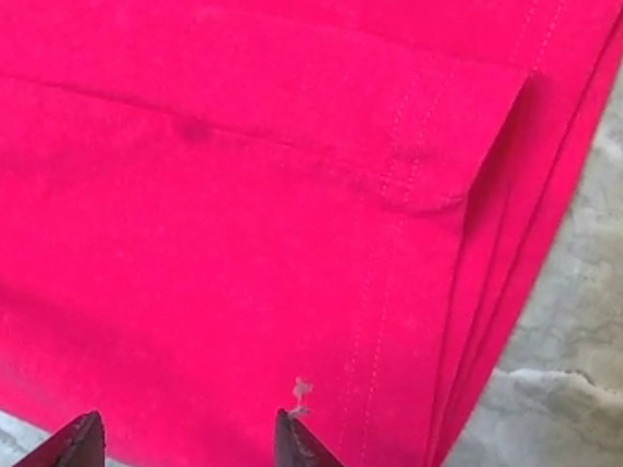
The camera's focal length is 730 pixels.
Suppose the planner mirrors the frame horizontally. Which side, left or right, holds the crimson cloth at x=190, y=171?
right
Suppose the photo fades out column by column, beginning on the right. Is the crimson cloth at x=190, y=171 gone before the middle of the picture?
no
